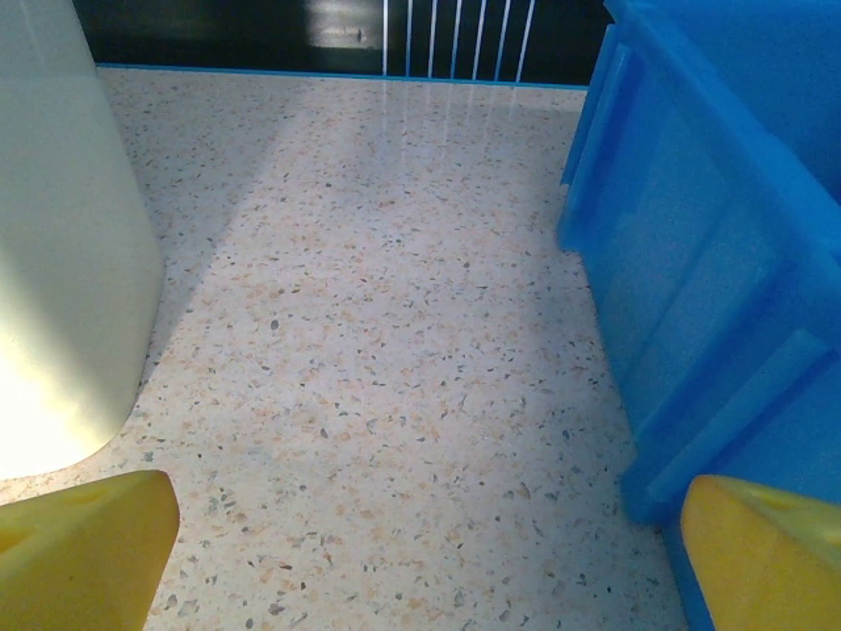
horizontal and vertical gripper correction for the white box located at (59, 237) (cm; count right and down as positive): [-11, -2]
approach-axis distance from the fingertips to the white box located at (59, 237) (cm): 7
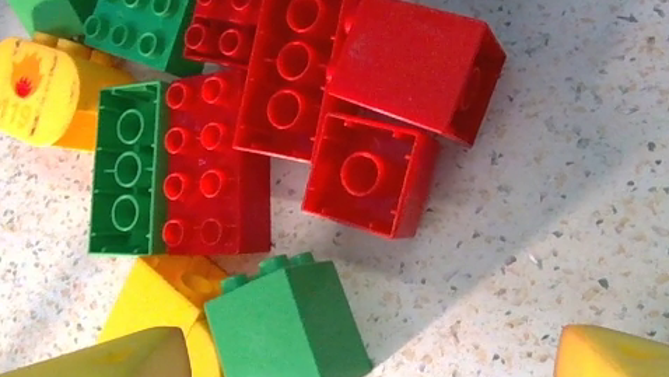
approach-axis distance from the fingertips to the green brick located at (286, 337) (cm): 5
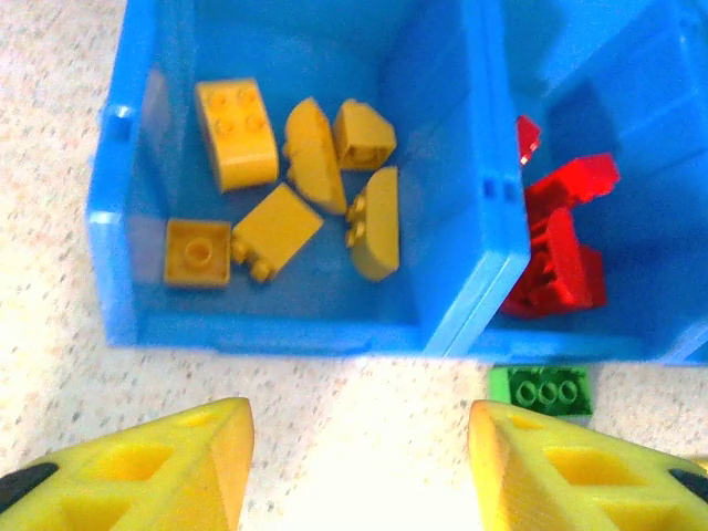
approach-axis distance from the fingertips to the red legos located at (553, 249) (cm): 17
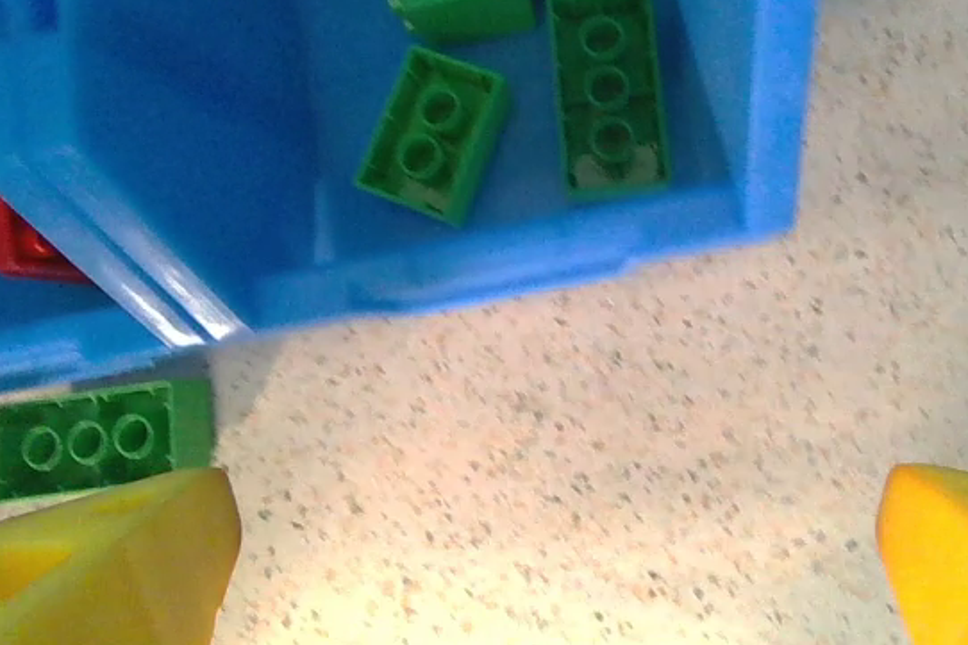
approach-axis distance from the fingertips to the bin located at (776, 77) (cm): 7
